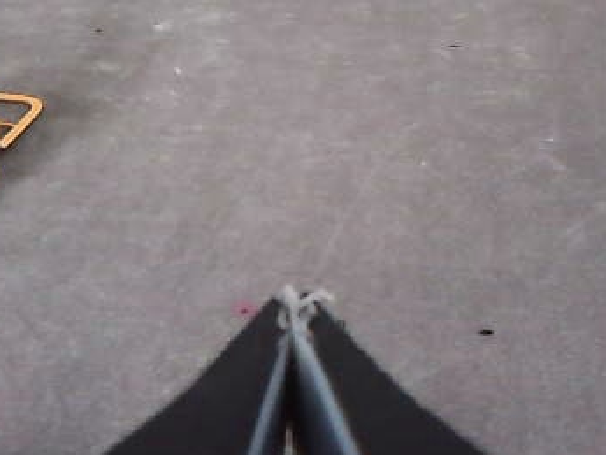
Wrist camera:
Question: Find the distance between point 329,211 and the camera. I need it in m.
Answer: approximately 0.347 metres

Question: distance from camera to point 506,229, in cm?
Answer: approximately 33.8 centimetres

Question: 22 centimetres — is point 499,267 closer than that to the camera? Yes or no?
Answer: no

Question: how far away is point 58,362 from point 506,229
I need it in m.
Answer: approximately 0.186 metres

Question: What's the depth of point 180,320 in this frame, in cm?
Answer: approximately 29.4 centimetres

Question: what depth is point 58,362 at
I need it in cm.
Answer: approximately 27.8 centimetres

